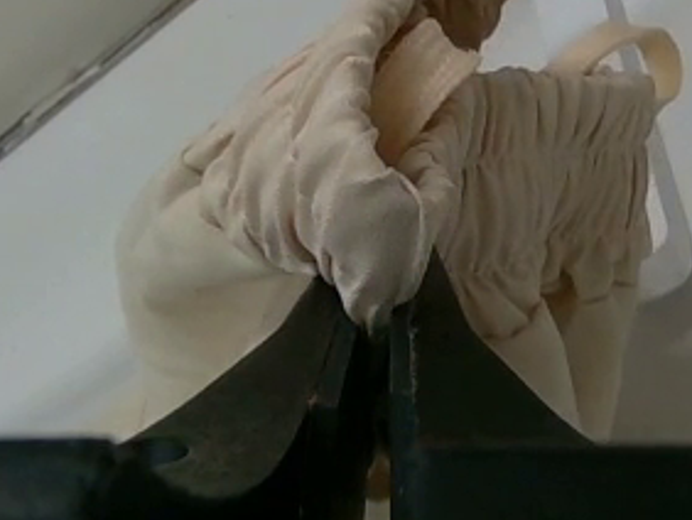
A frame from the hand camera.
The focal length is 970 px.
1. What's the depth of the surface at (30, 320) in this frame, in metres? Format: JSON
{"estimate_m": 0.599}
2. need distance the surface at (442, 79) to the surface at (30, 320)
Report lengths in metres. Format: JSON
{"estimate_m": 0.510}
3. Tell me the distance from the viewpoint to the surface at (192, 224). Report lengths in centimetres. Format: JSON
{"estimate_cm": 14.8}
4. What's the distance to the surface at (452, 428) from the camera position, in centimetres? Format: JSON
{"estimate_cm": 8.1}
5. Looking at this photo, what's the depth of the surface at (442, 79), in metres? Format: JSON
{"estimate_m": 0.134}
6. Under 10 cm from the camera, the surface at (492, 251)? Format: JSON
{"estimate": false}
